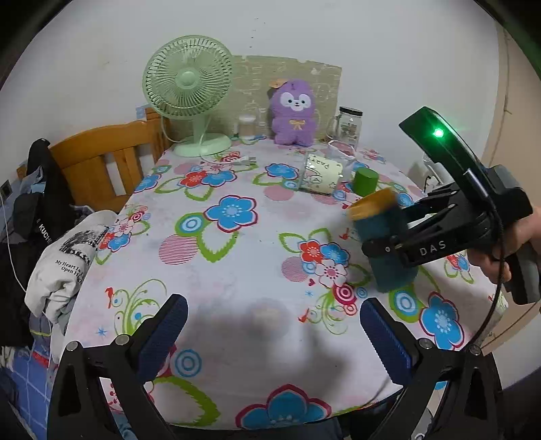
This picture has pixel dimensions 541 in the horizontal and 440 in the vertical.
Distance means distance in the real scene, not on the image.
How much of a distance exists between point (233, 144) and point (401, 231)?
21.25 inches

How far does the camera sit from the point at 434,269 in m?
0.250

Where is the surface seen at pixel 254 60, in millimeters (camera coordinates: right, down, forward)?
(-54, -542, 468)

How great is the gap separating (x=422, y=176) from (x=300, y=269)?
990 mm

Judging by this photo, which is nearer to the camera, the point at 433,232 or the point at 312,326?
the point at 433,232

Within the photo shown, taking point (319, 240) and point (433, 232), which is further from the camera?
point (319, 240)

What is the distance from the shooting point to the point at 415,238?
0.445 ft

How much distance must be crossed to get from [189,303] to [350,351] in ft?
0.565

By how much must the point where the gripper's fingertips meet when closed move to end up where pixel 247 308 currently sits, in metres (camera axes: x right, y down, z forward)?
(-0.026, 0.039, 0.074)

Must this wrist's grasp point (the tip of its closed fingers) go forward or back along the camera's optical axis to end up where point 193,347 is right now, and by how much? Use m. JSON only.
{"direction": "forward", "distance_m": 0.036}

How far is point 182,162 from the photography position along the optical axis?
1.543 ft

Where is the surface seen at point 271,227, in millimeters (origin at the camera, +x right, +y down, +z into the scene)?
(-2, -12, 300)

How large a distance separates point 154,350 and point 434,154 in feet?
0.648

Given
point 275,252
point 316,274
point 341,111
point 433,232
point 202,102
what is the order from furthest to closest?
point 341,111, point 202,102, point 275,252, point 316,274, point 433,232

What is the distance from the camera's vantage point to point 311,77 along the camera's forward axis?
52.4 centimetres

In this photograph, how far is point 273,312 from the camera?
0.202 meters

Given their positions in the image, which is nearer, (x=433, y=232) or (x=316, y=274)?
(x=433, y=232)

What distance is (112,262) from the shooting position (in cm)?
22.8

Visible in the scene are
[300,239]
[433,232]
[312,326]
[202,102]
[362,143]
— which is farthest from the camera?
[362,143]

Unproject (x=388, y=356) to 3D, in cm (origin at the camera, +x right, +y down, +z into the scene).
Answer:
(5.2, 5.4, 7.2)

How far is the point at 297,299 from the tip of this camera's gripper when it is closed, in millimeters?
95

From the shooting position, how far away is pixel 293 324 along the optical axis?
0.193 meters

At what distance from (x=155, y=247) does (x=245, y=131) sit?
1.605 feet

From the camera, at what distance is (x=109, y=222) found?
18.87 inches

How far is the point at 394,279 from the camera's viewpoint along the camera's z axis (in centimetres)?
19.6

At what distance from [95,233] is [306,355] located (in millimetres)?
567

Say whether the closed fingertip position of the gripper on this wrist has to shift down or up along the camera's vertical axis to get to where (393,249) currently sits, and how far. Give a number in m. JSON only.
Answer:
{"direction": "up", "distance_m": 0.022}
